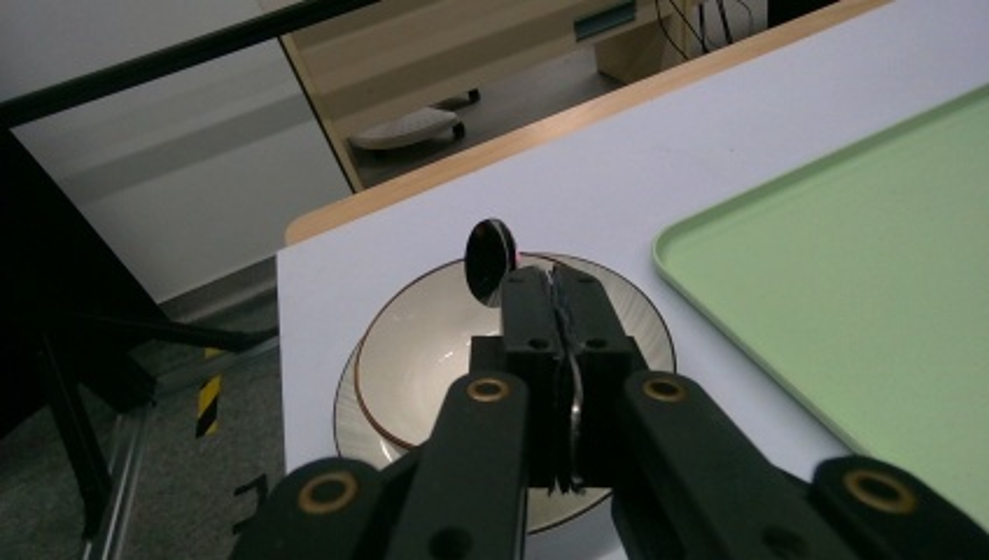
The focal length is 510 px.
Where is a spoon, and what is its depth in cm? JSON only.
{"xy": [491, 260], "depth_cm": 20.3}
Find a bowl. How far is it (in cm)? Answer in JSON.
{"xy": [411, 362], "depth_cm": 25.2}
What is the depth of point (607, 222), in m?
0.382
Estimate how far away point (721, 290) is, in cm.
30.4
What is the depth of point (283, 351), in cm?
35.6
